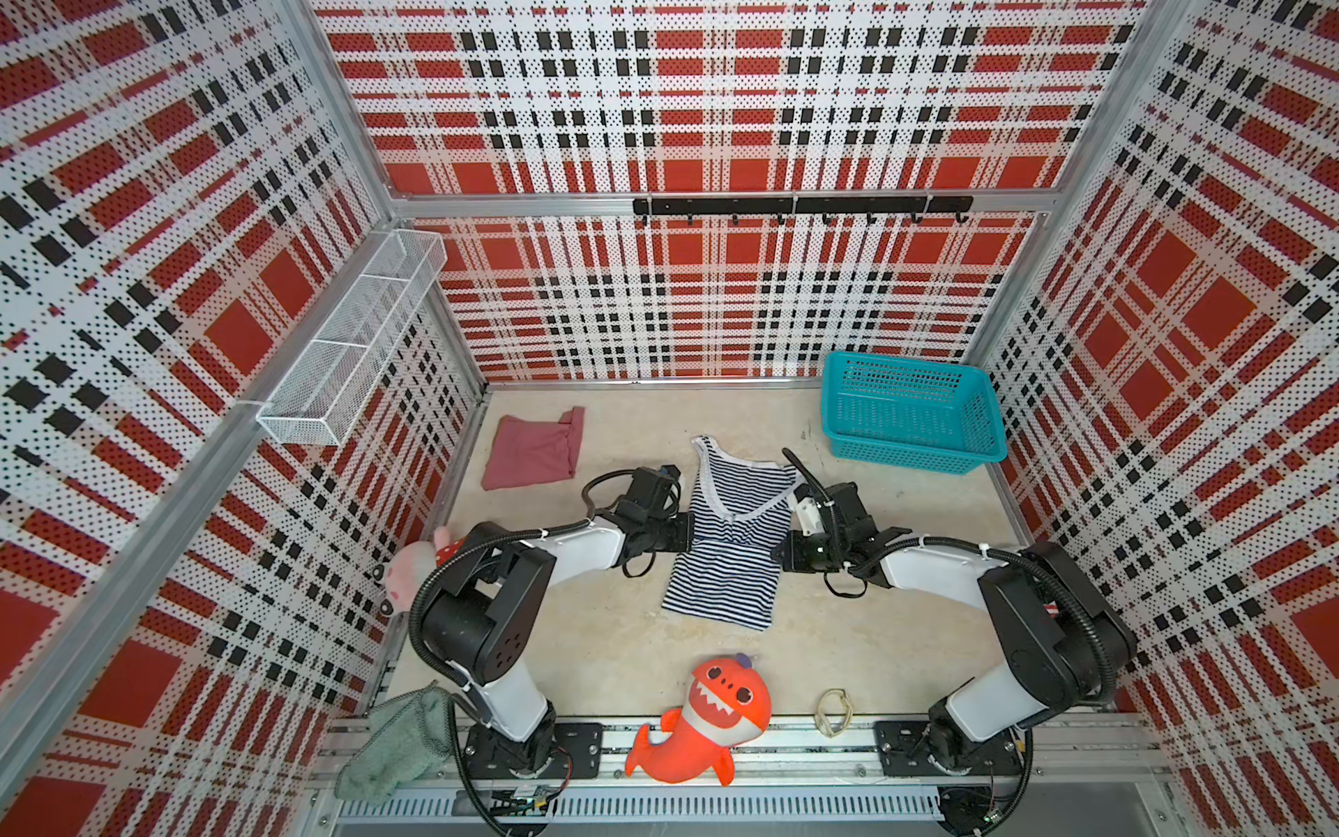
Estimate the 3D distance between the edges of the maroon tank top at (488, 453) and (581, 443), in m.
0.201
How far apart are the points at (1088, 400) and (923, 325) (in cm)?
37.8
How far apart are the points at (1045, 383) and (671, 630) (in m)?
0.842
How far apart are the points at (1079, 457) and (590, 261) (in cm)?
97.8
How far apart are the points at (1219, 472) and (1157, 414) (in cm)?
11.5
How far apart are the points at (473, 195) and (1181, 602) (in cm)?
127.0
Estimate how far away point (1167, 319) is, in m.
0.729
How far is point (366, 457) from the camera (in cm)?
86.7
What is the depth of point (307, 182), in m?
0.745
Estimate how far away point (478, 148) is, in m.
0.854
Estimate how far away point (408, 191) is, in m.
0.899
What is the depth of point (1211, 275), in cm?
66.6
